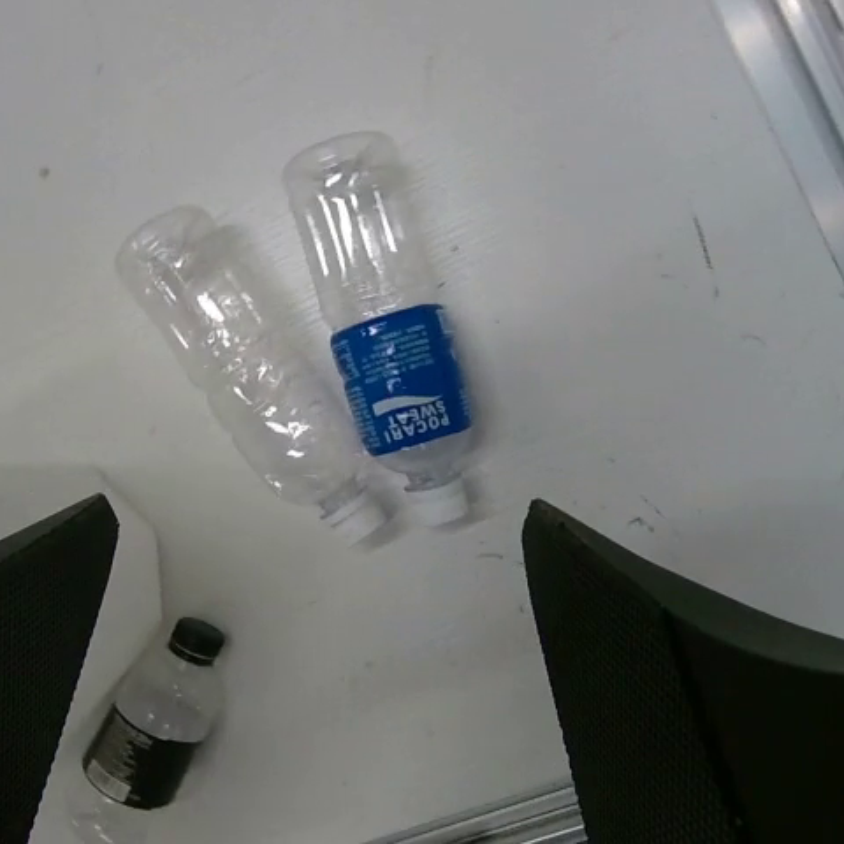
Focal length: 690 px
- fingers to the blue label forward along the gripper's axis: 16 centimeters
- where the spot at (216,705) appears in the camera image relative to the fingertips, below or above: below
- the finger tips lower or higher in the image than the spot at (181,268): lower
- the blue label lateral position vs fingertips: 3 centimeters to the right
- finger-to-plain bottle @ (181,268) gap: 31 centimeters
